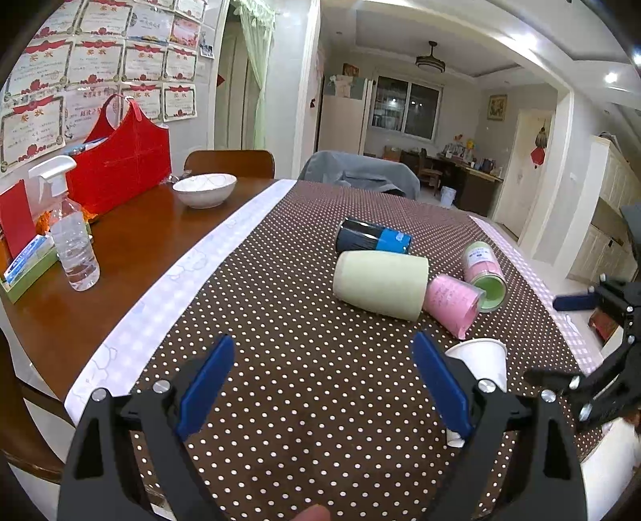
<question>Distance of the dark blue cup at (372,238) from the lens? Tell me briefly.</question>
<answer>About 0.355m from the camera.</answer>
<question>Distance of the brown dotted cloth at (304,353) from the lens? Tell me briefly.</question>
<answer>About 0.239m from the camera.</answer>
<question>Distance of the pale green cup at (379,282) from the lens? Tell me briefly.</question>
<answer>About 0.263m from the camera.</answer>
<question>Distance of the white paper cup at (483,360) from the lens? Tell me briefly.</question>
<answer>About 0.168m from the camera.</answer>
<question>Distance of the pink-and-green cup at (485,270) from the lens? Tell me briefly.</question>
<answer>About 0.306m from the camera.</answer>
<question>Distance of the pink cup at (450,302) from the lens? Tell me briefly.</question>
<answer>About 0.262m from the camera.</answer>
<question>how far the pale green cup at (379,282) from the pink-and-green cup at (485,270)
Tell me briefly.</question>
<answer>About 0.184m apart.</answer>
